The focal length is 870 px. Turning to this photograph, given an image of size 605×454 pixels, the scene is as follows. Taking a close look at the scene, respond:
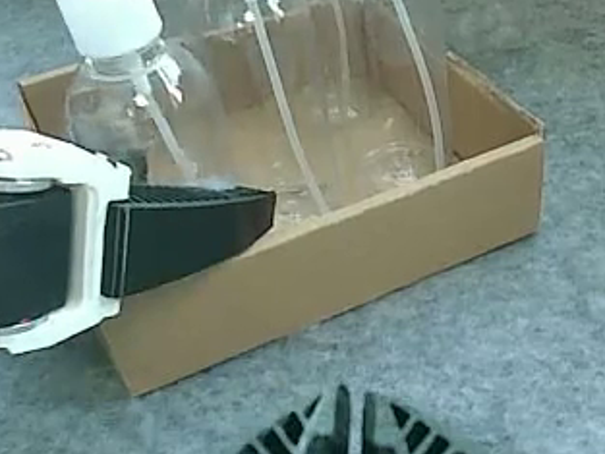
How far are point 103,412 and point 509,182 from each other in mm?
146

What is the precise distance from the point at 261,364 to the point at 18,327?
90 millimetres

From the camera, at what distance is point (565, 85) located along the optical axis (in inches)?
14.94

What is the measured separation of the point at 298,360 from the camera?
27.7 centimetres

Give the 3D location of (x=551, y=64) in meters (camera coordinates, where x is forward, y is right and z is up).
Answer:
(0.397, 0.116, 0.076)

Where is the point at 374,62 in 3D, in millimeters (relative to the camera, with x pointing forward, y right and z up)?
(310, 25, 58)

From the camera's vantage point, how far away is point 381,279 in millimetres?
287

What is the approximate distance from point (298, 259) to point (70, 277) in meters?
0.075

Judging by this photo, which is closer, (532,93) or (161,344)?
(161,344)

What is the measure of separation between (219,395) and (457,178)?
0.327 feet

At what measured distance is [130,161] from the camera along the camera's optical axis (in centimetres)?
25.5

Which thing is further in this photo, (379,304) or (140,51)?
(379,304)

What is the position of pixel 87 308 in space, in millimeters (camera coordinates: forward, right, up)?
(217, -51, -19)

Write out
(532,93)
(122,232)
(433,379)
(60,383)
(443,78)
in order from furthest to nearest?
(532,93)
(443,78)
(60,383)
(433,379)
(122,232)

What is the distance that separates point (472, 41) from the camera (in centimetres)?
42.4

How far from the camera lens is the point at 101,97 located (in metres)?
0.246

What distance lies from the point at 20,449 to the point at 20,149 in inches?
4.23

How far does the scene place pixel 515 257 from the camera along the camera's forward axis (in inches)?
11.72

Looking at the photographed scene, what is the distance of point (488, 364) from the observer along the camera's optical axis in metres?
0.262

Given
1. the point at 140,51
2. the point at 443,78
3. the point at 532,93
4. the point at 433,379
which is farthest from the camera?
the point at 532,93

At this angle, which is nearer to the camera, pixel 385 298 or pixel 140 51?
pixel 140 51

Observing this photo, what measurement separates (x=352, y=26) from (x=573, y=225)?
0.105 metres

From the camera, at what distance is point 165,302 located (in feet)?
0.850
